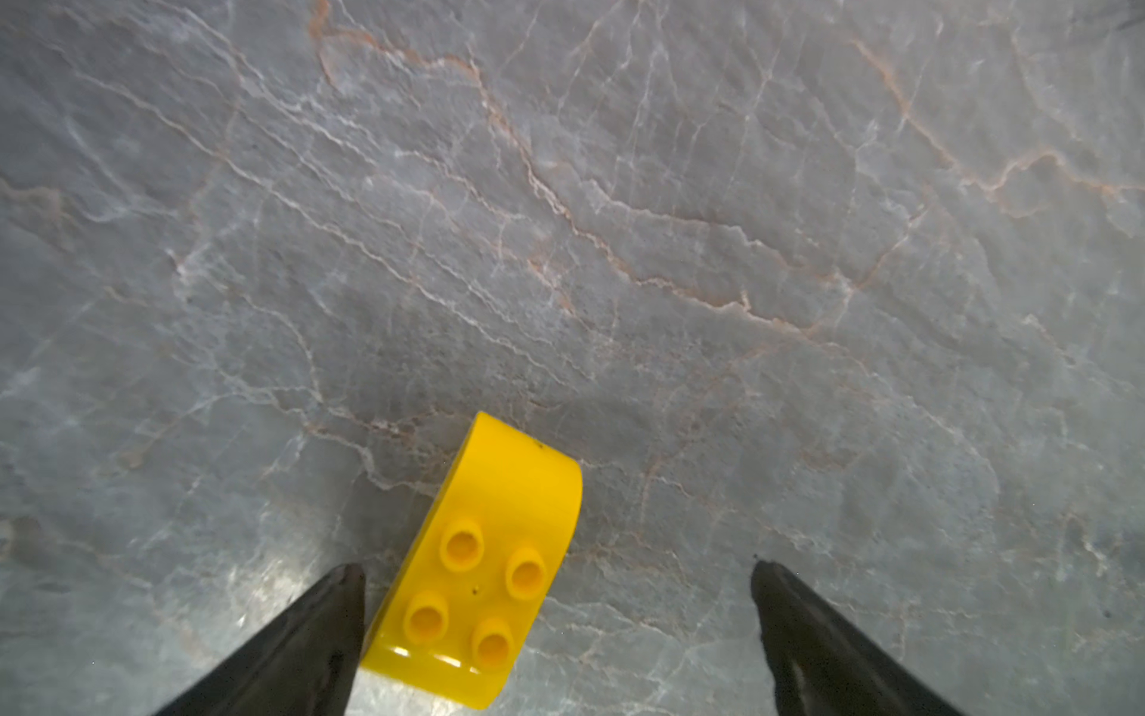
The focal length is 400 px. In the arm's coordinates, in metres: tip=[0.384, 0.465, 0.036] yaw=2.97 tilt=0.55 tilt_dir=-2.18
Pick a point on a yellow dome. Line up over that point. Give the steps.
Yellow dome: pixel (489, 558)
Spot straight below the gripper: (563, 585)
Offset right in the picture ≈ -0.017 m
Offset up in the picture ≈ 0.007 m
Picture right, in the arm's axes = (cos(yaw), sin(yaw)) = (cos(2.97), sin(2.97)) = (-0.985, 0.171)
Picture up, in the arm's axes = (-sin(yaw), cos(yaw)) = (-0.171, -0.985)
Move = offset right * picture right + offset up * picture up = -0.017 * (-0.985, 0.171) + 0.007 * (-0.171, -0.985) = (0.016, -0.010) m
New position = tip + move = (0.384, 0.465) + (0.016, -0.010) = (0.400, 0.455) m
Distance to move = sqrt(0.016^2 + (-0.010)^2) = 0.019 m
Lined up to begin with (within 0.02 m)? 0.019 < 0.02, so yes
